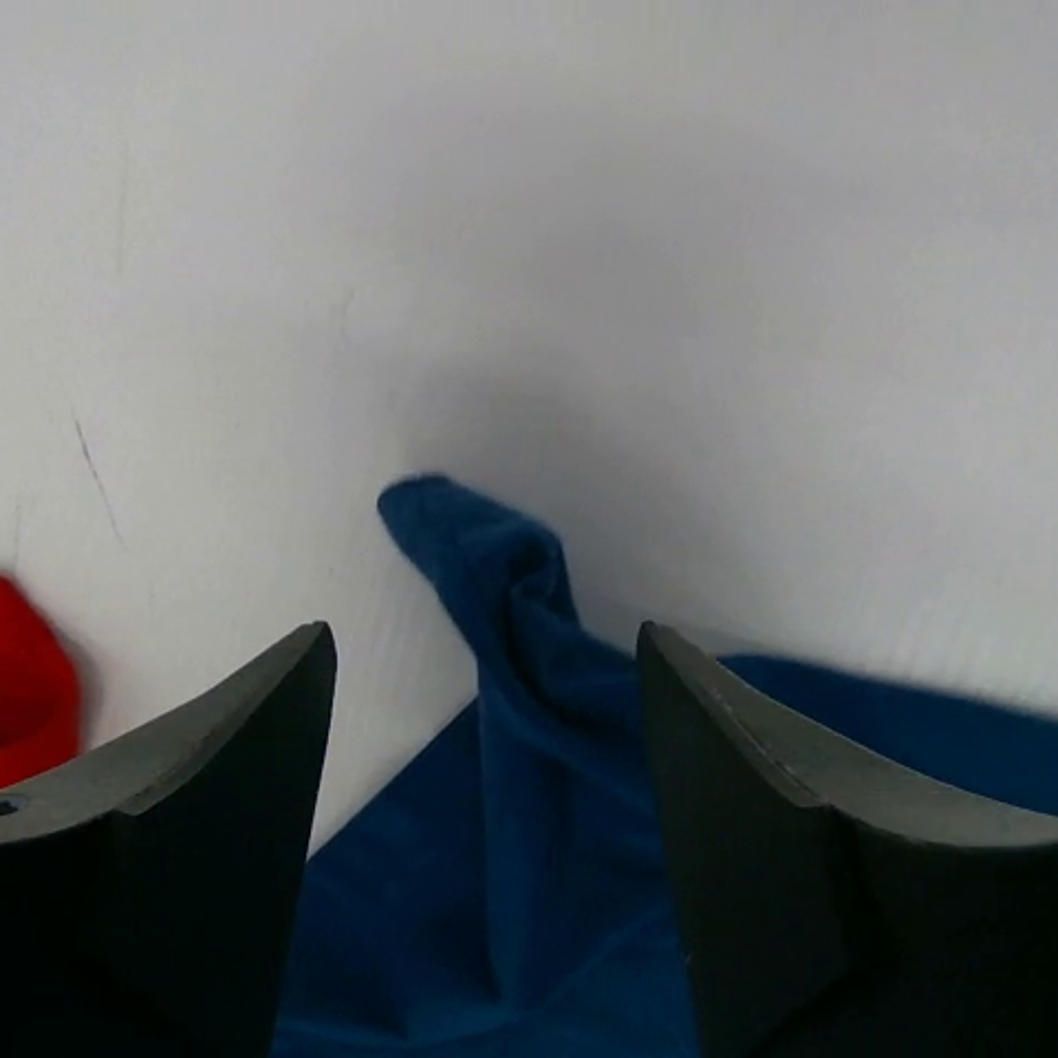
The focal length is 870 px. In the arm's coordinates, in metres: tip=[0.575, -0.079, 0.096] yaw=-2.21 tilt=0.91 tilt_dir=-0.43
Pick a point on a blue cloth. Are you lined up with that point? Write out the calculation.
Blue cloth: at (483, 913)
Going straight down, the gripper lands at: (553, 613)
Error right in the picture ~ -0.020 m
Error up in the picture ~ -0.079 m
Picture right, in the arm's axes = (cos(yaw), sin(yaw)) = (cos(-2.21), sin(-2.21)) = (-0.597, -0.803)
Picture up, in the arm's axes = (-sin(yaw), cos(yaw)) = (0.803, -0.597)
Move = error right * picture right + error up * picture up = -0.020 * (-0.597, -0.803) + (-0.079) * (0.803, -0.597) = (-0.051, 0.063) m
Target = tip + move = (0.575, -0.079) + (-0.051, 0.063) = (0.524, -0.016) m
Length of the move = sqrt((-0.051)**2 + 0.063**2) = 0.081 m
Lined up (within 0.02 m)? 0.081 >= 0.02, so no
